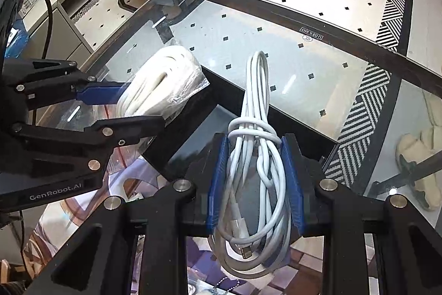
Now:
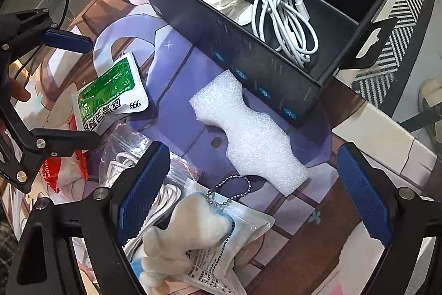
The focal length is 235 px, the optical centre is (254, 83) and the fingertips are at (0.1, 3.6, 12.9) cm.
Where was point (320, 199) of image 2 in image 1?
[285, 286]
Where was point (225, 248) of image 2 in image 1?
out of view
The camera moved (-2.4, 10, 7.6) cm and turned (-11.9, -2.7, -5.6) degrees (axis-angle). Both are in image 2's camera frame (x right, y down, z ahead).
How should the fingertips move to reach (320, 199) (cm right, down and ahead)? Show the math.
In image 1: (285, 286)
Lens distortion: too large to triangulate
Depth ≈ 14.7 cm
Right of the camera ≈ 4.7 cm
Down from the camera ≈ 8.2 cm
Offset = (right, down, depth) - fingertips = (4.7, 8.2, 14.7) - (0.1, 3.6, 12.9) = (4.6, 4.6, 1.8) cm
Between the fingers? no
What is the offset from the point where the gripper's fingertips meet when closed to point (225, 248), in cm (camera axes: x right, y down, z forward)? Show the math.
In image 1: out of view, so can't triangulate
Depth ≈ 12.3 cm
Right of the camera ≈ -1.8 cm
Down from the camera ≈ 10.6 cm
Offset = (right, down, depth) - fingertips = (-1.8, 10.6, 12.3) - (0.1, 3.6, 12.9) = (-1.9, 7.0, -0.6) cm
Between the fingers? no
